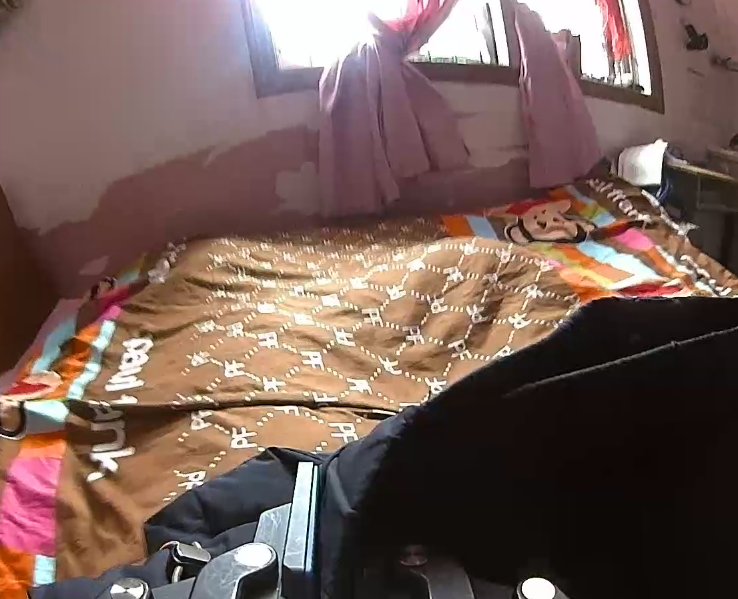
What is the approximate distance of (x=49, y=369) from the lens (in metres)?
0.64

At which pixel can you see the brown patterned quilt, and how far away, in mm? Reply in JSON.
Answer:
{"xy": [323, 321], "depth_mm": 618}

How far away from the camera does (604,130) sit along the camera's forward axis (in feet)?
4.64

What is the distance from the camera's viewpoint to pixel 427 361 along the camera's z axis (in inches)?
22.29

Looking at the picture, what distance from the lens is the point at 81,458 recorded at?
0.44m

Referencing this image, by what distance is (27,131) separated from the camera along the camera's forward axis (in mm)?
936

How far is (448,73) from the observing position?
48.76 inches

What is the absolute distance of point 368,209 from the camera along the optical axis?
125.0 centimetres

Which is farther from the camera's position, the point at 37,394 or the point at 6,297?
the point at 6,297

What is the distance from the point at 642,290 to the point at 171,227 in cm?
133.4

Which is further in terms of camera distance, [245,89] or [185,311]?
[245,89]

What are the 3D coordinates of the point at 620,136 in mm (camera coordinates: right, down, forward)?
(1085, -747, 1440)

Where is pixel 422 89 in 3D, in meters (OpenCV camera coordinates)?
(0.184, -0.686, 1.202)

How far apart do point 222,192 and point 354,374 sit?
932 mm

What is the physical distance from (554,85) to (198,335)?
4.765ft

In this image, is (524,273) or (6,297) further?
(6,297)

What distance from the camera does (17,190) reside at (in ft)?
3.24

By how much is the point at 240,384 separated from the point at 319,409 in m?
0.12
